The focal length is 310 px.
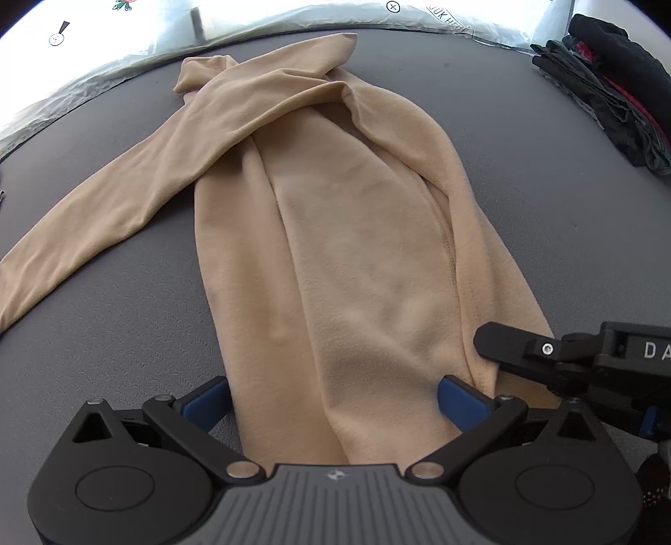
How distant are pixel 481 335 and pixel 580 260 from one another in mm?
148

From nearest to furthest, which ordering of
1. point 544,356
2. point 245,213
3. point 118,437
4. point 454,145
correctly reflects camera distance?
point 118,437, point 544,356, point 245,213, point 454,145

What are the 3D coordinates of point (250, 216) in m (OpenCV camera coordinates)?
(-0.049, -0.052, 0.174)

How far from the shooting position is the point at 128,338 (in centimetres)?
15.5

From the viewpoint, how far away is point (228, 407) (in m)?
0.13

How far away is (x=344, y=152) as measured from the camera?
0.622 ft

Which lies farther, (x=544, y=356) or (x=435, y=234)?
(x=435, y=234)

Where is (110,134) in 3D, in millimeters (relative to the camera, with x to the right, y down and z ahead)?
(-257, -196, 248)

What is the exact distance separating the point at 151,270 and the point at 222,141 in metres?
0.10

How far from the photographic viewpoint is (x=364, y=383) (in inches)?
5.47

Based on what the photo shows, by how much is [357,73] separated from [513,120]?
0.20 meters

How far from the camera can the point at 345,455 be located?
0.13 meters

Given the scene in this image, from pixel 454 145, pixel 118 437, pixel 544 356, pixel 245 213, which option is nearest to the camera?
pixel 118 437

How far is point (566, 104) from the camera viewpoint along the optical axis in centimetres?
34.2

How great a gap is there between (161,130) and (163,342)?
0.680ft

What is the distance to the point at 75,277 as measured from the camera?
171 mm

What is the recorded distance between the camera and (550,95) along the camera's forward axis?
0.34 meters

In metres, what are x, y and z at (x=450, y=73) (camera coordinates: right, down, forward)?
(0.160, -0.319, 0.321)

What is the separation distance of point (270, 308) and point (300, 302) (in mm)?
16

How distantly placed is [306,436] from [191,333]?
0.274 feet

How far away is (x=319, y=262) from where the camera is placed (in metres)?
0.16

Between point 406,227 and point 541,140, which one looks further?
point 541,140

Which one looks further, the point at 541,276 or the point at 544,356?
the point at 541,276
